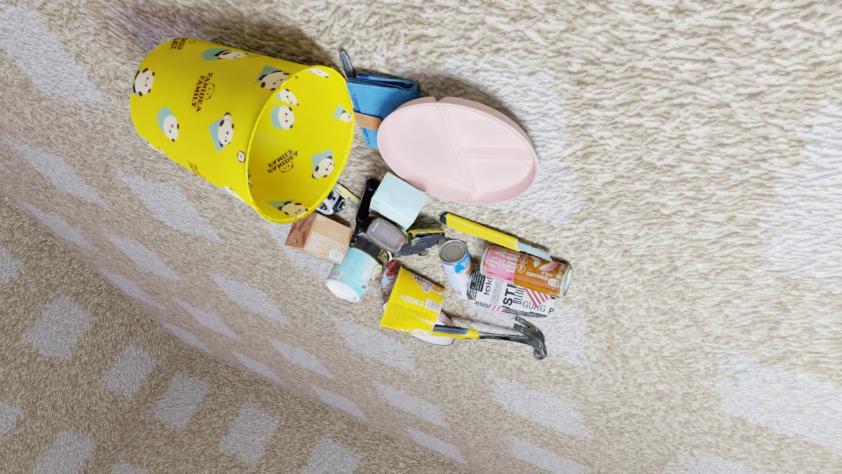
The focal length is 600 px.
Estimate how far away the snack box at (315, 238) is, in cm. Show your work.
Opposite edges: (291, 225), (348, 247)
True span: about 12.4 cm
Apparent span = sqrt((348 - 291)^2 + (247 - 225)^2) = 61 px
Depth = focal length * true span / apparent span = 600 * 12.4 / 61 = 122.0 cm
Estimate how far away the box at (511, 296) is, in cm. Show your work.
Opposite edges: (469, 283), (553, 311)
True span: about 16.3 cm
Apparent span = sqrt((553 - 469)^2 + (311 - 283)^2) = 89 px
Depth = focal length * true span / apparent span = 600 * 16.3 / 89 = 109.9 cm
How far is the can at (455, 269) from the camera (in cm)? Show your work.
Opposite edges: (448, 240), (468, 299)
True span: about 11.7 cm
Apparent span = sqrt((468 - 448)^2 + (299 - 240)^2) = 62 px
Depth = focal length * true span / apparent span = 600 * 11.7 / 62 = 113.2 cm
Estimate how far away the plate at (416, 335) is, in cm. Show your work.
Opposite edges: (383, 310), (452, 322)
True span: about 16.7 cm
Apparent span = sqrt((452 - 383)^2 + (322 - 310)^2) = 70 px
Depth = focal length * true span / apparent span = 600 * 16.7 / 70 = 143.1 cm
